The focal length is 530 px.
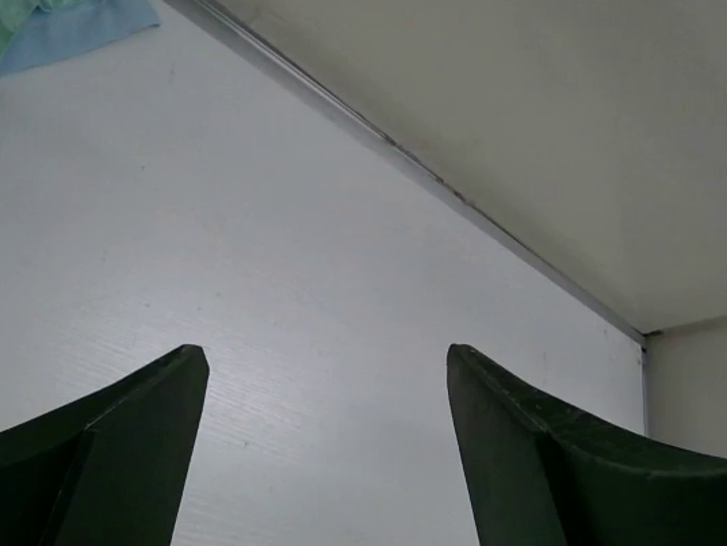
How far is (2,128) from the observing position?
1.149 ft

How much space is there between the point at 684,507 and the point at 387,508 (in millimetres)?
459

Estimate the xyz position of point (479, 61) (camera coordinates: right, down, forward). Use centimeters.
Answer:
(11.0, -20.1, 51.6)

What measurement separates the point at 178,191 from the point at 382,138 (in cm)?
27.0

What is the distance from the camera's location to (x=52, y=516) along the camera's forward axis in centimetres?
6.9

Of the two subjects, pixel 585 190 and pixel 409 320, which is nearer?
pixel 409 320

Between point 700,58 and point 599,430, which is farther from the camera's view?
point 700,58

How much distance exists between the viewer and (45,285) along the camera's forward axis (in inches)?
13.37

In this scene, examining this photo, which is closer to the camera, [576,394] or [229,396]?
[229,396]

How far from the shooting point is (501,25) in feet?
1.57

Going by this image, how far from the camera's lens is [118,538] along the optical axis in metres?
0.09

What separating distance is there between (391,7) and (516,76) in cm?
13.8

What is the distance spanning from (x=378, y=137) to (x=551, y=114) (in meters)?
0.18

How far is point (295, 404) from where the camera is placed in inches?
17.01

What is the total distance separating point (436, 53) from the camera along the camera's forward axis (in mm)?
515

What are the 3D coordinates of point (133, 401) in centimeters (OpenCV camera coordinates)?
(-4.4, 2.4, 9.8)

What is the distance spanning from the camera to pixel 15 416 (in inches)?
12.15

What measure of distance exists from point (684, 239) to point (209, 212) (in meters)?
0.60

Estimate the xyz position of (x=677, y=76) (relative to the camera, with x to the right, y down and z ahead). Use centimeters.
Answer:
(28.7, -17.9, 49.9)

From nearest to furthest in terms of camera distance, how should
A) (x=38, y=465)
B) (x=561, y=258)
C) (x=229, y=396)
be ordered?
1. (x=38, y=465)
2. (x=229, y=396)
3. (x=561, y=258)

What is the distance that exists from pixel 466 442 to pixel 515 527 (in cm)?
3.7

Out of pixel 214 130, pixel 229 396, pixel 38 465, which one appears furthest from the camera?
pixel 214 130

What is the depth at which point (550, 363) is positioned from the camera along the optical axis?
2.279 ft
